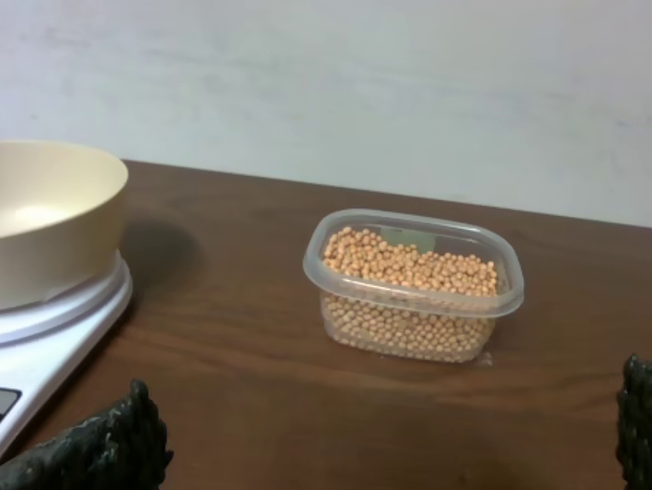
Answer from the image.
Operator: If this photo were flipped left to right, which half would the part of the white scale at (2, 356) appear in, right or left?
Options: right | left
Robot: right
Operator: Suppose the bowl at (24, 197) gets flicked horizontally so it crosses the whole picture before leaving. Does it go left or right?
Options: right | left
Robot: right
